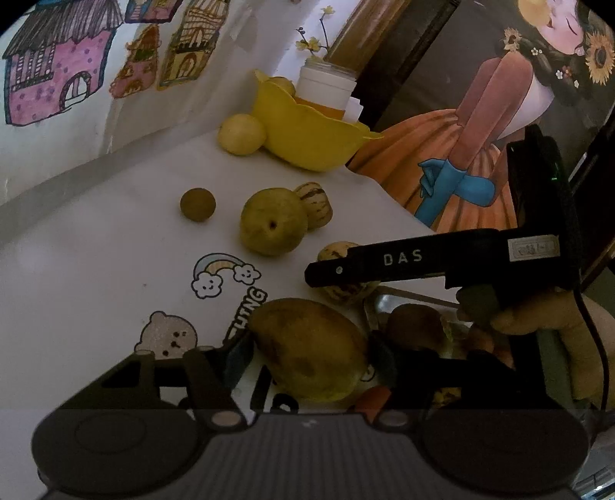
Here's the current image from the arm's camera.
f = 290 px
The z-distance from the camera to the big yellow-brown mango near (312, 350) is 12.8 cm.
Looking through the camera, pixel (403, 104) is about 61.8 cm away.
Pixel (180, 264) has a depth from the camera of 18.0 cm.
Seen from the camera, pixel (87, 172) lies at a depth of 16.3 cm.
